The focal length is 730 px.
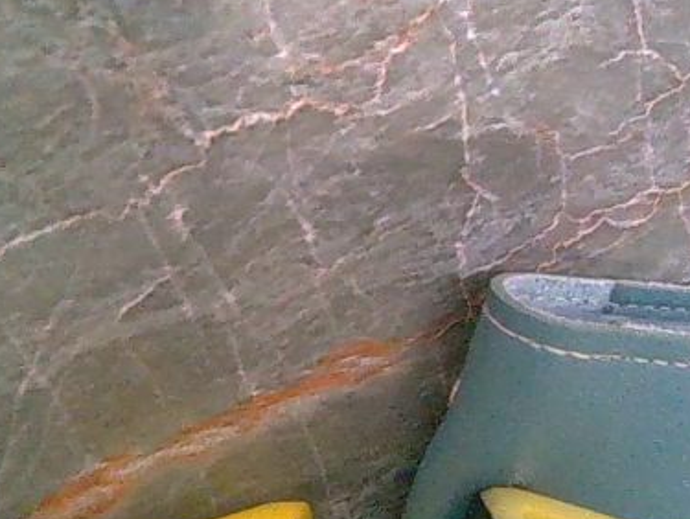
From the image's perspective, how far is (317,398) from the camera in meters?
0.088

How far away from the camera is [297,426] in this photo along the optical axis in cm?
8.8

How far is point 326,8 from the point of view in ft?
0.237

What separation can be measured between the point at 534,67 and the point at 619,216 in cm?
2.5

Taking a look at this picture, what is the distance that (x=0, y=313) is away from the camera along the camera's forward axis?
0.072m

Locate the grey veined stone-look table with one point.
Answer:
(168, 83)

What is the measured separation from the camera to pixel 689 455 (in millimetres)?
89

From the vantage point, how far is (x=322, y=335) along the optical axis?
0.280 feet

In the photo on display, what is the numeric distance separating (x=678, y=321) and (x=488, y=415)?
38 mm

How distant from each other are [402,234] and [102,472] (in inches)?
1.68

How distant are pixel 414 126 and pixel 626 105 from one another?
2.9 centimetres

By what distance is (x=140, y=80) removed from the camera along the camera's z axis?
0.069 meters

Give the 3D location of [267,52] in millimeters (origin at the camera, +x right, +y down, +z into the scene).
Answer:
(-8, -21, 72)

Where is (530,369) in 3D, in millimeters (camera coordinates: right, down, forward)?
(21, 12, 80)

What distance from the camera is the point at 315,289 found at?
0.272 ft
